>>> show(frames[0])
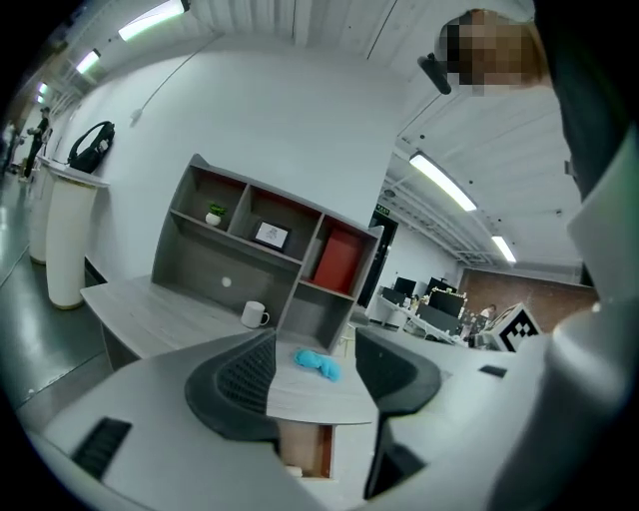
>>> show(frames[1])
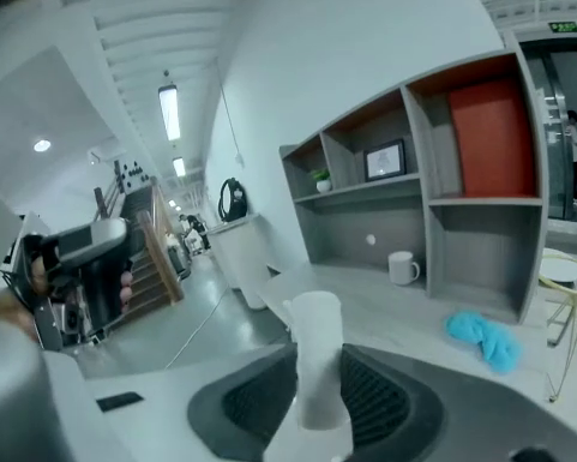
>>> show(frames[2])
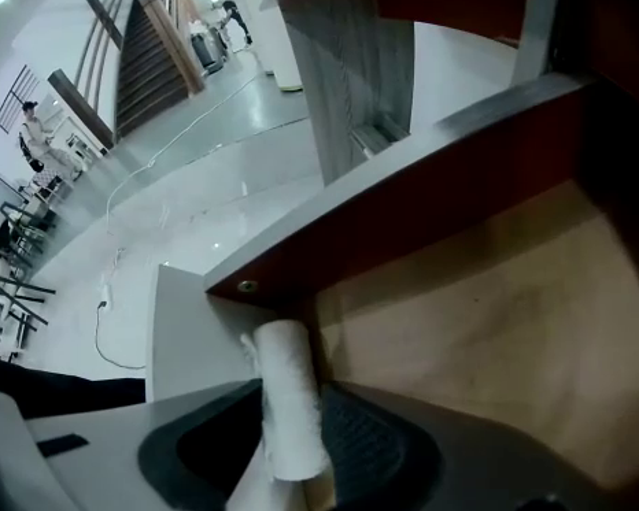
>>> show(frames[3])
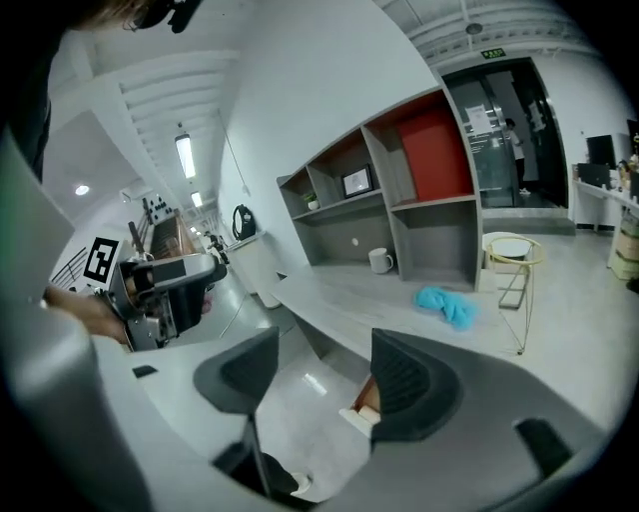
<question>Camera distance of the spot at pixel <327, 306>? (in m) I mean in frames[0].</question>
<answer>0.726 m</answer>
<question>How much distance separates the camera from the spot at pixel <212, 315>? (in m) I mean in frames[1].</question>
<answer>1.664 m</answer>
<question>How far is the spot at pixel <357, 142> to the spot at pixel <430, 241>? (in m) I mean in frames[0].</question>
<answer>4.308 m</answer>
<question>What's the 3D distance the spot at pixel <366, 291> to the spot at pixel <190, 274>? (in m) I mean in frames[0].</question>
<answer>3.832 m</answer>
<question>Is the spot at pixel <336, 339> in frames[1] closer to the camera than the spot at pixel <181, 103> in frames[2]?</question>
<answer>yes</answer>
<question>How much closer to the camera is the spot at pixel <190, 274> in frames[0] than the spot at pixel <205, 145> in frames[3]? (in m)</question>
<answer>1.226 m</answer>
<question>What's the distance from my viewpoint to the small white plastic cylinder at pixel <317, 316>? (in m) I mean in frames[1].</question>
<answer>0.103 m</answer>
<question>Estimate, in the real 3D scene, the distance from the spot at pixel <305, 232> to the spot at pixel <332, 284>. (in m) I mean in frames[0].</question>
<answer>0.270 m</answer>
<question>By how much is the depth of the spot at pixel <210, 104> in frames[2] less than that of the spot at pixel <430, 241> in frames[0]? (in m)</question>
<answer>2.483 m</answer>
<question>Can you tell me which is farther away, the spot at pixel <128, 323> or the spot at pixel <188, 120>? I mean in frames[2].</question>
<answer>the spot at pixel <188, 120></answer>
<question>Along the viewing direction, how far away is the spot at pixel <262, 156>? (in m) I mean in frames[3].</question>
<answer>1.081 m</answer>
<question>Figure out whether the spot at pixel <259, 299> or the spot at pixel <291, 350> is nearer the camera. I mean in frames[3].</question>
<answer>the spot at pixel <291, 350></answer>
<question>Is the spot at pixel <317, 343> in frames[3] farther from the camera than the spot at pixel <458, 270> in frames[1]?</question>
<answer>yes</answer>
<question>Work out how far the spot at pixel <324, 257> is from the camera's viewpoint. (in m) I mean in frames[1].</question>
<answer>0.980 m</answer>
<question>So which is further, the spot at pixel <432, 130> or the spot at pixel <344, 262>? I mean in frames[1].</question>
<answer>the spot at pixel <344, 262></answer>
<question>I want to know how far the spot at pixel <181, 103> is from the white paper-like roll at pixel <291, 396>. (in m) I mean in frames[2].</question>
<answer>2.726 m</answer>
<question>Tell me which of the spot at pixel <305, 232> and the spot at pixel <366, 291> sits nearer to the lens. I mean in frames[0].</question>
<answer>the spot at pixel <305, 232></answer>
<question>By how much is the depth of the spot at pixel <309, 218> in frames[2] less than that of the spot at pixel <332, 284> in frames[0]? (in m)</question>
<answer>0.608 m</answer>
